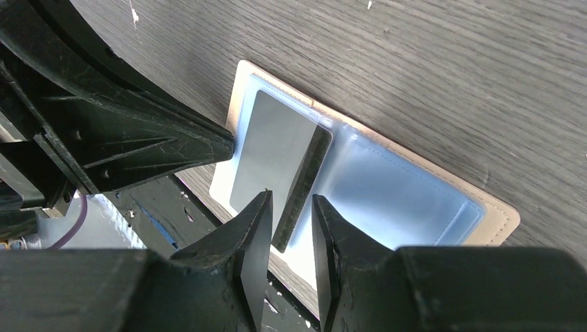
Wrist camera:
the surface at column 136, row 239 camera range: 0.321 m
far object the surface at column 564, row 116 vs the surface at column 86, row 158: the surface at column 86, row 158
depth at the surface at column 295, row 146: 0.163 m
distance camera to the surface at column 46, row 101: 0.130 m
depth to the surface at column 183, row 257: 0.073 m
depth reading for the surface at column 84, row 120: 0.147 m
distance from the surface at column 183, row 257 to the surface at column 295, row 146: 0.100 m
